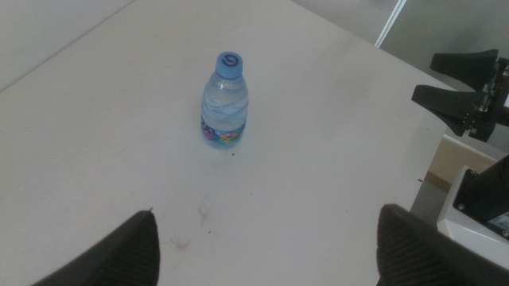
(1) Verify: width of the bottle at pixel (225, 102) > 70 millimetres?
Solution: No
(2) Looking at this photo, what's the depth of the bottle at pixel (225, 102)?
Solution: 46.2 centimetres
